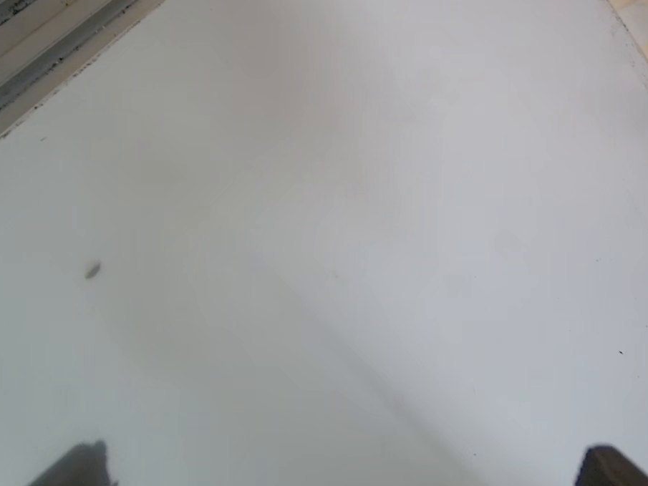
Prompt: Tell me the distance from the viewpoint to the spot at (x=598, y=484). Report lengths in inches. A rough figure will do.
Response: 4 inches.

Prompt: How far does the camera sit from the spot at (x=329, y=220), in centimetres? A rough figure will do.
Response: 28 centimetres.

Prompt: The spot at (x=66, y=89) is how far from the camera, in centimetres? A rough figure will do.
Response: 22 centimetres.

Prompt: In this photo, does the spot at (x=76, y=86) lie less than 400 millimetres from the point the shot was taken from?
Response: Yes.

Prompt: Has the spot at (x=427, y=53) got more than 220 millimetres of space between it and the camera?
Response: Yes.

